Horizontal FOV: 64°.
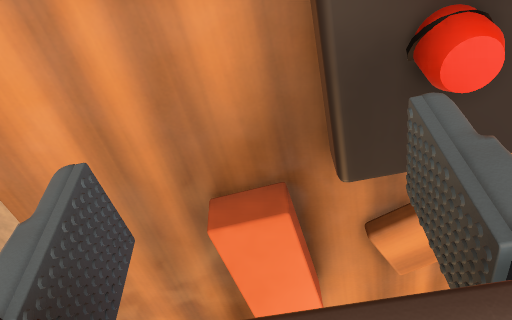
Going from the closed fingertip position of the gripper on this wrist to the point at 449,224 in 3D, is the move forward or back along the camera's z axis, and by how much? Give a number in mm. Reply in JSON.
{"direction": "back", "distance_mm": 32}

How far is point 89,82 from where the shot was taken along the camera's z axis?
187 millimetres

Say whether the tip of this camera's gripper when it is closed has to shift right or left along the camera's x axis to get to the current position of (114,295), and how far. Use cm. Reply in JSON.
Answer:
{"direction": "left", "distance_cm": 4.3}

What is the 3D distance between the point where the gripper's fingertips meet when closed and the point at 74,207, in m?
0.053

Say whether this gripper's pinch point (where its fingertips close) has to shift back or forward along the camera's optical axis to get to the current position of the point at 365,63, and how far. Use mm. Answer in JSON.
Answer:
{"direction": "forward", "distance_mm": 23}

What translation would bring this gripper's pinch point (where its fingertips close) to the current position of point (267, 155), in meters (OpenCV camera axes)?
(0.007, -0.008, 0.086)

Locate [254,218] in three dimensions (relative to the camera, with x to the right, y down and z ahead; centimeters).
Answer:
(-0.1, 3.0, 21.3)

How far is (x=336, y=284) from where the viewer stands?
29.5cm

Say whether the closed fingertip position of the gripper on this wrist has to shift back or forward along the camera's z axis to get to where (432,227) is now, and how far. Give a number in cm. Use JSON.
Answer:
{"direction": "back", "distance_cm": 1.9}

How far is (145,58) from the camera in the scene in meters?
0.180

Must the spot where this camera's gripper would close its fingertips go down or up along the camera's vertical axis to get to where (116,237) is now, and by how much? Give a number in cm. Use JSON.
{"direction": "down", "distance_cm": 2.0}

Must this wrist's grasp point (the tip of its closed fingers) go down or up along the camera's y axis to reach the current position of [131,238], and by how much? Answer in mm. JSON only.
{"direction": "down", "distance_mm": 22}

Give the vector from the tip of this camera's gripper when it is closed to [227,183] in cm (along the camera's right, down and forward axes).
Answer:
(-1.5, 0.8, 9.8)

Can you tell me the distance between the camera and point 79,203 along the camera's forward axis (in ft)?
0.379

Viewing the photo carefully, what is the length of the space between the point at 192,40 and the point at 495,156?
12.7 cm

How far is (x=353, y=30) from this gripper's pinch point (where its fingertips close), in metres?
0.064

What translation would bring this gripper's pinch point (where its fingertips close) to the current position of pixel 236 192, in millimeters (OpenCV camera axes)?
(-10, 13, 102)

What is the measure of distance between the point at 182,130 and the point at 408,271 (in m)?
0.171

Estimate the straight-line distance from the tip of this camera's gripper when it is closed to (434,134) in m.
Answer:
0.055

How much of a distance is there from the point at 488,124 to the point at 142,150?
161 millimetres
